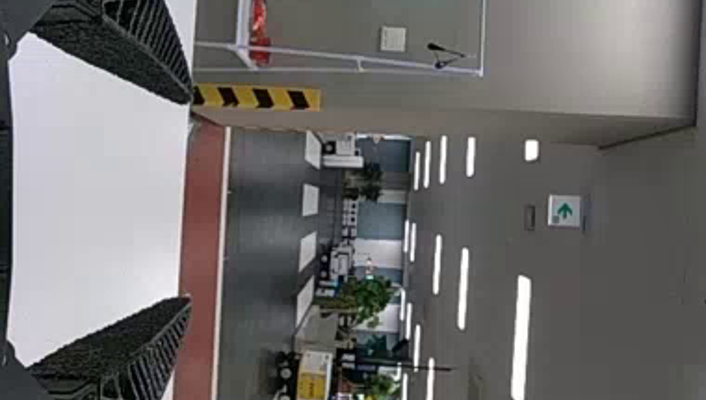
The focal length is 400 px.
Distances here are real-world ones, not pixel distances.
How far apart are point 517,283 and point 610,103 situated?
265.0cm

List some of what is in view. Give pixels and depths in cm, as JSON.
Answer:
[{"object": "green arrow", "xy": [563, 211], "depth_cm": 294.4}]

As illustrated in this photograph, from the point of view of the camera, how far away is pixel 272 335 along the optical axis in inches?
197.06

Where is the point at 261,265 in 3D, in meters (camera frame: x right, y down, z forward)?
(-0.986, 0.696, 4.301)

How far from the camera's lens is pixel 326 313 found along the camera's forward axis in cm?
890.9

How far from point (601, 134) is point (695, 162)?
532mm

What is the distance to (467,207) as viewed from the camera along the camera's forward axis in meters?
6.532

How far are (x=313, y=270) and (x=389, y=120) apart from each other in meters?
6.426

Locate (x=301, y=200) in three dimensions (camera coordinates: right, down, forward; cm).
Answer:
(-84.2, -0.1, 662.4)

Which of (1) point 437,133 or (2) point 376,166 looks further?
(2) point 376,166

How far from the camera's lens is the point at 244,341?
150.93 inches

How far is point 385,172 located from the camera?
398.55 inches

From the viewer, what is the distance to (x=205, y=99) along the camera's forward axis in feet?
7.067

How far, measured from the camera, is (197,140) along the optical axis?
2.538 m

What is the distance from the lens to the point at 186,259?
248.0cm

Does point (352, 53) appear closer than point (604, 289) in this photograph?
Yes

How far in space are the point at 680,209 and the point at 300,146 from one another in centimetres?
496.2

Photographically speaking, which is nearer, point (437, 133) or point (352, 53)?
point (352, 53)
